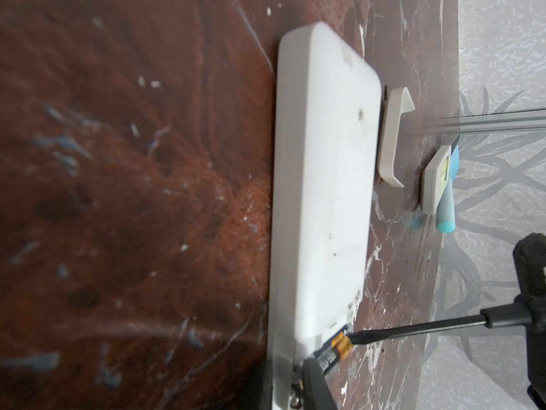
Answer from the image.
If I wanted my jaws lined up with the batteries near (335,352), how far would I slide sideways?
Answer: 2cm to the right
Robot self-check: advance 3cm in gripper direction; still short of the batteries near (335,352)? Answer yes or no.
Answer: no
